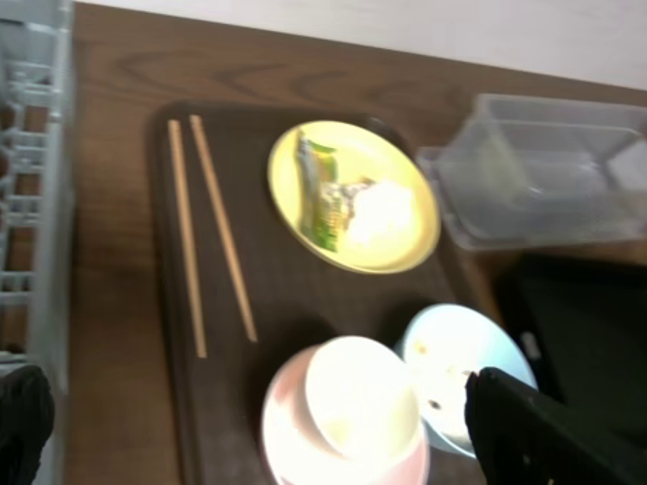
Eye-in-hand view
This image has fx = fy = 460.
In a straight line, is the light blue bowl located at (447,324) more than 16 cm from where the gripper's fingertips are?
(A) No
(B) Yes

B

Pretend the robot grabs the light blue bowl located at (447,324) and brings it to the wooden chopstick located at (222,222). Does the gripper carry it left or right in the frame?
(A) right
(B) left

B

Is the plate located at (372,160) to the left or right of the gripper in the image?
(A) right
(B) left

A

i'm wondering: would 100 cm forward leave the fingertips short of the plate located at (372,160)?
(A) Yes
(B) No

B

